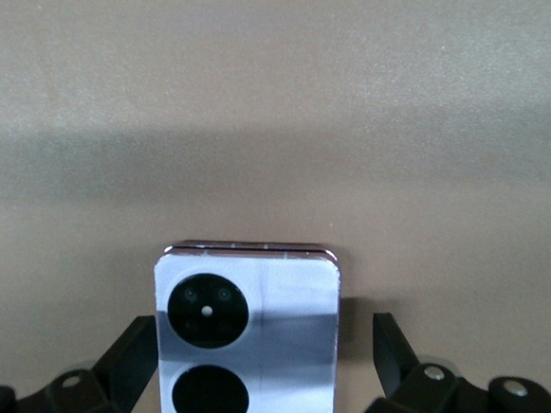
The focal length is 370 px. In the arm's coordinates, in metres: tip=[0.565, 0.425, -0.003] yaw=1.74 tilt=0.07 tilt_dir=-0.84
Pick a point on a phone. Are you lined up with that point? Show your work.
Phone: at (247, 323)
Going straight down, the gripper lands at: (265, 320)
Gap right in the picture ≈ -0.005 m
Gap up in the picture ≈ 0.009 m
Picture right, in the arm's axes = (cos(yaw), sin(yaw)) = (cos(1.74), sin(1.74)) = (-0.168, 0.986)
Picture up, in the arm's axes = (-sin(yaw), cos(yaw)) = (-0.986, -0.168)
Move = gap right × picture right + gap up × picture up = -0.005 × (-0.168, 0.986) + 0.009 × (-0.986, -0.168) = (-0.008, -0.006) m
Target = tip + move = (0.565, 0.425) + (-0.008, -0.006) = (0.557, 0.419) m
Length of the move = √((-0.008)² + (-0.006)²) = 0.010 m
Lined up (within 0.02 m)? 0.010 < 0.02, so yes
